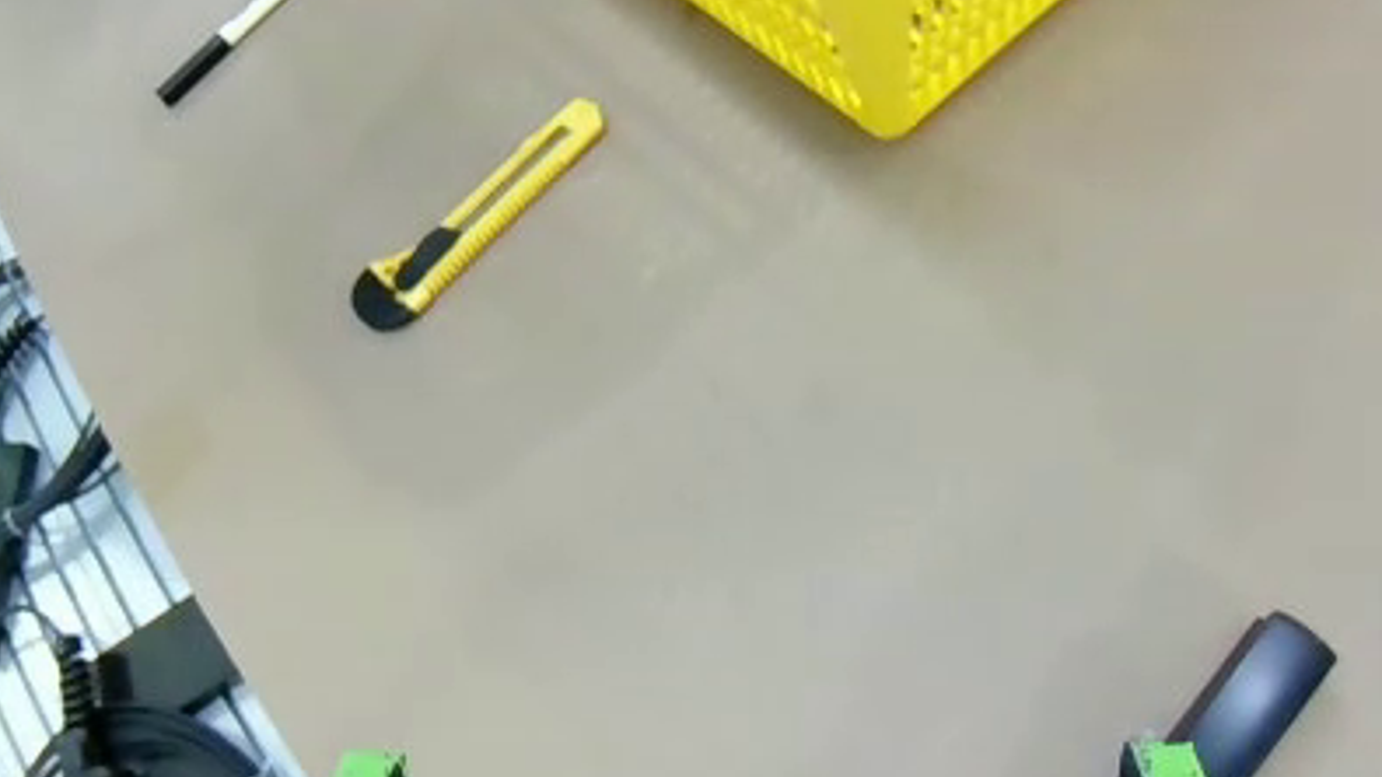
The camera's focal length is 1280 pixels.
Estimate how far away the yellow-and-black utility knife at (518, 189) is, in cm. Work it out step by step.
Physical span ≈ 14.4 cm
Endpoints: (360, 319), (605, 120)
Apparent span = √((605 - 360)² + (319 - 120)²) = 316 px
Depth = focal length × physical span / apparent span = 1280 × 14.4 / 316 = 58.3 cm
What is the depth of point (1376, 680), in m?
0.421
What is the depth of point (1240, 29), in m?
0.539
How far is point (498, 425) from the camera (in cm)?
53.3
